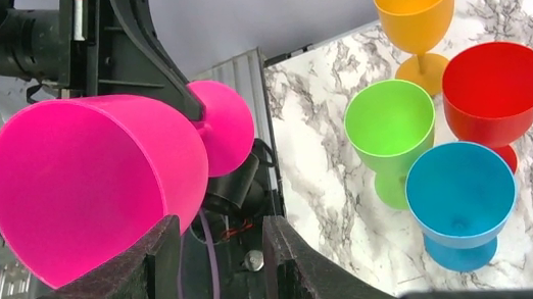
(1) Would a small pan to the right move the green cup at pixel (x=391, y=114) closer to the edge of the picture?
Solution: no
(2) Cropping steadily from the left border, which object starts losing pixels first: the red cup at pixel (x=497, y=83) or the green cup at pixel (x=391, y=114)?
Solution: the green cup
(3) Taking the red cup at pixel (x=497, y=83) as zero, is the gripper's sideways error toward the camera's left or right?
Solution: left
